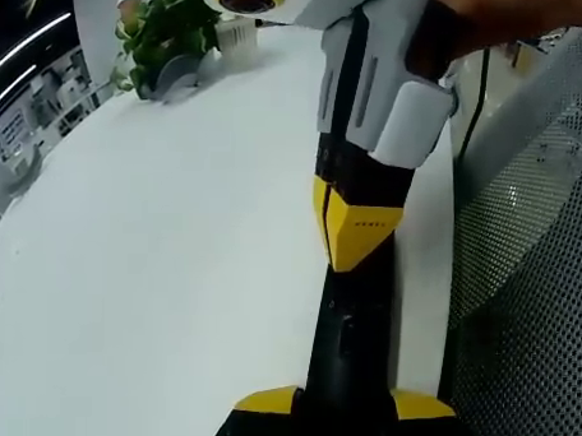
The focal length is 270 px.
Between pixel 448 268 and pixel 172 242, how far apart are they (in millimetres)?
198

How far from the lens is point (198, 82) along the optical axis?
513 millimetres

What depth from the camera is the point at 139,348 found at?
0.14 metres

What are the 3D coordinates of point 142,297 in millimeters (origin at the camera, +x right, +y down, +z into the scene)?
(-110, 52, 168)

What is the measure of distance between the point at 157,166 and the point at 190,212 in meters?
0.12

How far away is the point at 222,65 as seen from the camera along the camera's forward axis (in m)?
0.54

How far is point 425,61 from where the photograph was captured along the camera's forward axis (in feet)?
0.22

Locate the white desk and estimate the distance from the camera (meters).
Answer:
[153, 284], 0.174 meters

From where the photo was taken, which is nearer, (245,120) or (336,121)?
(336,121)

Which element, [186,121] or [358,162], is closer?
[358,162]

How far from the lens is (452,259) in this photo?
14.7 centimetres

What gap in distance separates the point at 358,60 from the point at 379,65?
0.109 feet

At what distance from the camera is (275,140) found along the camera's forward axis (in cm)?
27.0

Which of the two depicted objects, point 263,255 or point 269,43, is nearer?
point 263,255

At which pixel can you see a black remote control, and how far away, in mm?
(351, 367), 103 mm

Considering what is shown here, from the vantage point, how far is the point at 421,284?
13.9 centimetres

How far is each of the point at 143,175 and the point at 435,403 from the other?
1.086 feet

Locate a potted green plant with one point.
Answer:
(166, 36)

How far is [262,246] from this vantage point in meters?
0.18

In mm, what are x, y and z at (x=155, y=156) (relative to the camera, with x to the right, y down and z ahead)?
(-175, -82, 306)
